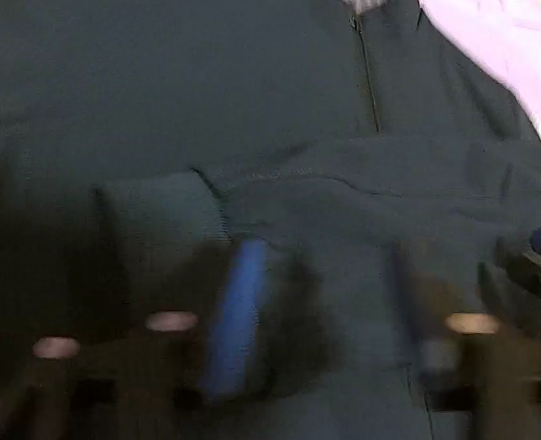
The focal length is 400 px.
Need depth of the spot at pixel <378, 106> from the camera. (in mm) 247 millimeters
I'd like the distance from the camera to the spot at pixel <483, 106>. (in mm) 323 millimeters
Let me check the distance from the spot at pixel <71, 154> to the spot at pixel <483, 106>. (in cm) 33.7 centimeters
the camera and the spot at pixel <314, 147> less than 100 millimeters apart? No
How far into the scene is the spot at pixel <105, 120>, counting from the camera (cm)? 14.9 centimeters
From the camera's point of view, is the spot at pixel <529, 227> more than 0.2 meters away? Yes
